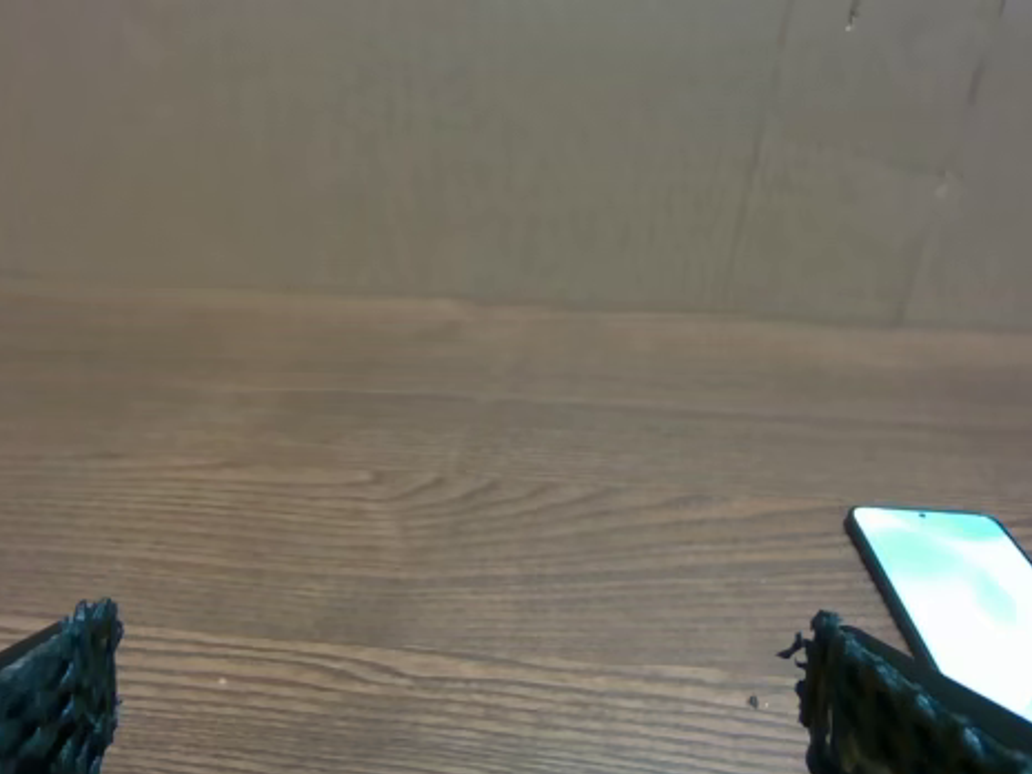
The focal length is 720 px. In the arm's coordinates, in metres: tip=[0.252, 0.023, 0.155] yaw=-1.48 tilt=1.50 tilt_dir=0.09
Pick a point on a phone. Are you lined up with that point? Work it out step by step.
Phone: pixel (986, 619)
Spot straight below the gripper: below the picture
Gap right in the picture: about 0.230 m
Gap up in the picture: about 0.155 m
Picture right, in the arm's axes = (cos(yaw), sin(yaw)) = (cos(-1.48), sin(-1.48)) = (0.091, -0.996)
Picture up, in the arm's axes = (-sin(yaw), cos(yaw)) = (0.996, 0.091)
Move = gap right * picture right + gap up * picture up = 0.230 * (0.091, -0.996) + 0.155 * (0.996, 0.091) = (0.175, -0.215) m
New position = tip + move = (0.252, 0.023) + (0.175, -0.215) = (0.427, -0.192) m
Length of the move = sqrt(0.175^2 + (-0.215)^2) = 0.277 m
Lined up (within 0.02 m)? 0.277 >= 0.02, so no
